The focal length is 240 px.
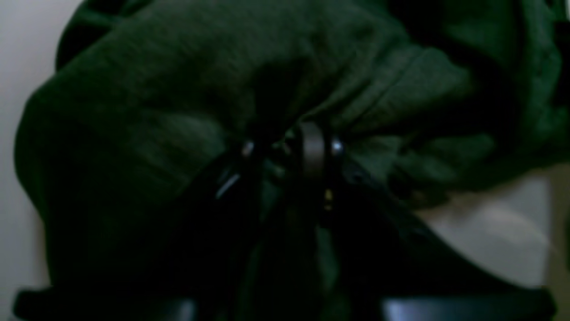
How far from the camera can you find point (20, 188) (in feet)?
0.40

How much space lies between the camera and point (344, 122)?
0.11 metres

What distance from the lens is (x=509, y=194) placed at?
0.14m

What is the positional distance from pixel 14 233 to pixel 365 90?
0.614 ft

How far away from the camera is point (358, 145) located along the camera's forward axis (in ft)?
0.38

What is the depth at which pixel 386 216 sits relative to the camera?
66 mm

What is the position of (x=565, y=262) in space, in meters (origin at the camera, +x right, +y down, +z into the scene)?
(0.156, 0.056, 0.132)

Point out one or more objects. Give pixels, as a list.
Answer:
- t-shirt (178, 112)

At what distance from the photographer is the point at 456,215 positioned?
13.3 centimetres

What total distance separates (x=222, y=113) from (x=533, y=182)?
0.18m

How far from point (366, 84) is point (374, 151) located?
1.25 inches

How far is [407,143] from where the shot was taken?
121mm

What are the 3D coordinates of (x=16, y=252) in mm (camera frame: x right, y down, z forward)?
(-136, 44, 117)

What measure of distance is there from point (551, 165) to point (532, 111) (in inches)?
2.04

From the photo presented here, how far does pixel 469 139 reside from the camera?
12.1 centimetres
